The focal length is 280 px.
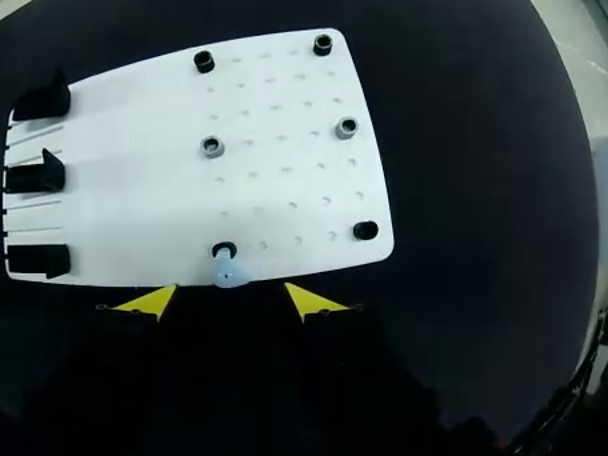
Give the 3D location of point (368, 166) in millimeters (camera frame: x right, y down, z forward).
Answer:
(40, -36, 167)

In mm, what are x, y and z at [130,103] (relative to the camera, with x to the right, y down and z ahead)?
(-115, -83, 150)

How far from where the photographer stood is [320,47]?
0.512 feet

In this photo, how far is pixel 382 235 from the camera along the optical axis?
0.550 ft

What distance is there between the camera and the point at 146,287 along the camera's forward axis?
0.152m

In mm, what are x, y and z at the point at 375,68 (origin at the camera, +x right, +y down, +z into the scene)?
(56, -108, 172)

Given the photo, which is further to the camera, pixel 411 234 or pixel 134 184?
pixel 411 234

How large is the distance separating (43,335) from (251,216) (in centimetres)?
19.8

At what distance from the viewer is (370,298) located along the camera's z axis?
168 mm

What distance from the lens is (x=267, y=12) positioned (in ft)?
0.539

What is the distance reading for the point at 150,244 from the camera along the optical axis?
15.2 cm

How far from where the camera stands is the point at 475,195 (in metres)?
0.179

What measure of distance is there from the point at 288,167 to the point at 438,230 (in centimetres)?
10.7

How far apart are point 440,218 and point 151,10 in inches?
10.77

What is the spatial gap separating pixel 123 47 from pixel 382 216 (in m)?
0.226

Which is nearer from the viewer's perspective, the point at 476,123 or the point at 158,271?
the point at 158,271

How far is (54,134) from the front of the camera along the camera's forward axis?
14.1cm

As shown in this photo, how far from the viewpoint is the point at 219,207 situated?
0.514ft

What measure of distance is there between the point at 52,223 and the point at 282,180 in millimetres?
167

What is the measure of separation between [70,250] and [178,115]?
0.122 metres
